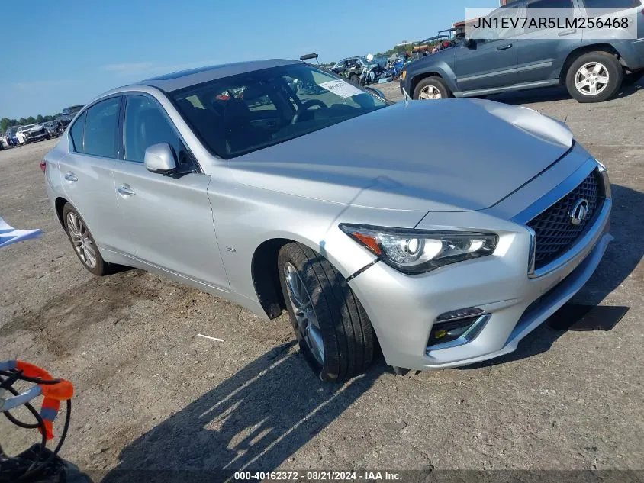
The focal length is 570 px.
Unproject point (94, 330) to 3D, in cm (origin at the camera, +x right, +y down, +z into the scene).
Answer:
(-174, 68, 432)

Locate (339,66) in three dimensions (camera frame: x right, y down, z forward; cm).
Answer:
(90, -882, 2839)

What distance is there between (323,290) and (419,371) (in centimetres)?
74

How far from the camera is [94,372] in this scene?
12.2ft

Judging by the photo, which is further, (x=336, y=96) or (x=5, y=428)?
(x=336, y=96)

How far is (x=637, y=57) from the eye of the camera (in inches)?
325

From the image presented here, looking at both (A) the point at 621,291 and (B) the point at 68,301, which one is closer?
(A) the point at 621,291

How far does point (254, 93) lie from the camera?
3.98 meters

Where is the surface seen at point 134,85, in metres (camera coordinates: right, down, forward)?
(-1.43, -1.19, 4.31)

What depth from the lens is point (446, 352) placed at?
8.34 feet

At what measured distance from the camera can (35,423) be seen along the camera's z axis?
3.28 metres

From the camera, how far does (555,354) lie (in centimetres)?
286

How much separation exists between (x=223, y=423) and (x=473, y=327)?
1.36 meters

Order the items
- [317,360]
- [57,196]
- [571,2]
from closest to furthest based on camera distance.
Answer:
[317,360], [57,196], [571,2]

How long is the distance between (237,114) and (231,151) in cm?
43

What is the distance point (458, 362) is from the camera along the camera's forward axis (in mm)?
2543

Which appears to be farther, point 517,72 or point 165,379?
point 517,72

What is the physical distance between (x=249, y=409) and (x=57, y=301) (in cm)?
290

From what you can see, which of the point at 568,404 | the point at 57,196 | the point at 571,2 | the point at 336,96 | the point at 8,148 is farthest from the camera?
the point at 8,148

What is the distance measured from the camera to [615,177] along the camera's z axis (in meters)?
5.20

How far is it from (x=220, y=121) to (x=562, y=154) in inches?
81.7

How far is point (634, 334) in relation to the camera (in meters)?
2.88

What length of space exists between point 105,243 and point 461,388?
10.4ft
